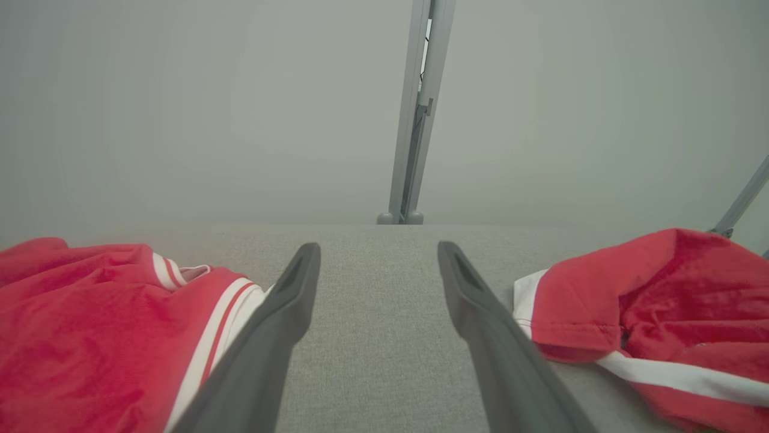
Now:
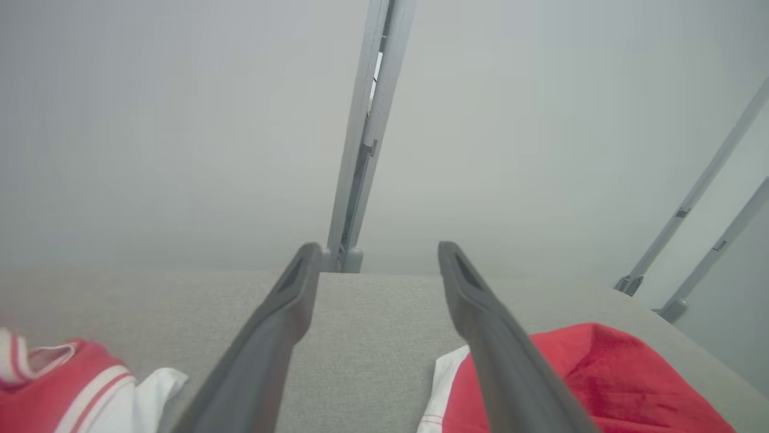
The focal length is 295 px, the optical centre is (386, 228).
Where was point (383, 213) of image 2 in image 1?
[442, 174]
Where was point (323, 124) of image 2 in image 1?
[380, 89]
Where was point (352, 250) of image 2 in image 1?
[412, 213]
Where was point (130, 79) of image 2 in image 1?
[210, 67]
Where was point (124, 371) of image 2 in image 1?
[249, 281]
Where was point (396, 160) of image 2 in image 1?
[452, 118]
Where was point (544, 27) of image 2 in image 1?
out of view
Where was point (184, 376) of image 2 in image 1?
hidden
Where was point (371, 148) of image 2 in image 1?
[427, 107]
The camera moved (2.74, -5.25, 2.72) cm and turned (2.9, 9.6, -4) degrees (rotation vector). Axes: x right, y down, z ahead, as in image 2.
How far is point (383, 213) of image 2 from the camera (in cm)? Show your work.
In image 1: (442, 174)
Lens distortion: small
With the camera's turn undone = (442, 174) rotated by (-2.9, -9.6, 4) degrees = (395, 192)
Disparity in y = 192 − 213 = -21 px
Pixels from centre = 192 − 228 = -36 px
Depth = (focal length × move down − pixels from centre × move ahead) ÷ disparity = (295 × (-5.25) − (-36) × 2.72) ÷ (-21) = (-1548.75 − (-97.92)) ÷ (-21) = -1450.83 ÷ (-21) = 69.1 cm
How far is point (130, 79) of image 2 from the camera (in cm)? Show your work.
In image 1: (210, 67)
Lens distortion: too large to triangulate
Depth by eye ≈ 44.6 cm
